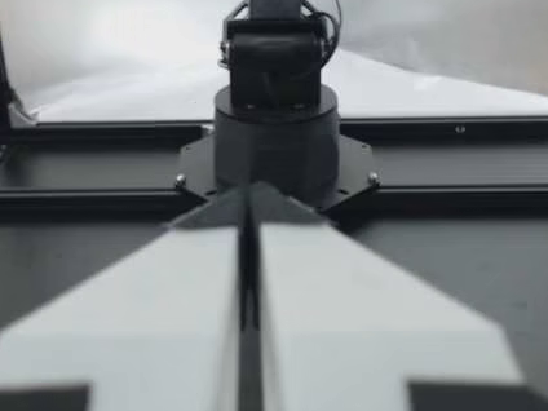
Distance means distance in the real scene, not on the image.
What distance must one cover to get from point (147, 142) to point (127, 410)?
911 mm

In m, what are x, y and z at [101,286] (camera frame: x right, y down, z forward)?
(-0.017, 0.008, 0.080)

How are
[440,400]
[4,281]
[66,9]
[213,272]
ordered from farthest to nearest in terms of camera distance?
1. [66,9]
2. [4,281]
3. [213,272]
4. [440,400]

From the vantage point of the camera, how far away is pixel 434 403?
6.1 cm

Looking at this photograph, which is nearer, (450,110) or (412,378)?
(412,378)

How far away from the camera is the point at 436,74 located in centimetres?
113.6

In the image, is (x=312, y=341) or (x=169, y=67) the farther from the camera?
(x=169, y=67)

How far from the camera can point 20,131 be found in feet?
3.122

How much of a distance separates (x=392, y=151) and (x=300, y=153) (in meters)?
0.248

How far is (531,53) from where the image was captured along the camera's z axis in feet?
3.601

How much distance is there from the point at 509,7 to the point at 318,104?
18.70 inches

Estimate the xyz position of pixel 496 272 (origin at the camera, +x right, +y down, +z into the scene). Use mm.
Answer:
(189, 57, 708)

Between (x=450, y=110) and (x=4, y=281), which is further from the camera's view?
(x=450, y=110)

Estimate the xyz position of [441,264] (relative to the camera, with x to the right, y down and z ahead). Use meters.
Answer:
(0.144, 0.051, 0.719)

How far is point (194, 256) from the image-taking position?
0.088 metres

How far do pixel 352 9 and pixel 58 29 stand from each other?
389 millimetres

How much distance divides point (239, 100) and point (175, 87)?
397 millimetres

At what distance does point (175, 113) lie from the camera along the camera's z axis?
1010 mm

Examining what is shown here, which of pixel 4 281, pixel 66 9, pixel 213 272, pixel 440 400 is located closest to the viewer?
pixel 440 400

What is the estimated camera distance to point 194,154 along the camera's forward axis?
0.827m

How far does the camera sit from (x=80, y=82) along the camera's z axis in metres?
1.088

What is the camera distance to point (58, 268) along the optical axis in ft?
2.375

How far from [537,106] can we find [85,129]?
0.561 metres
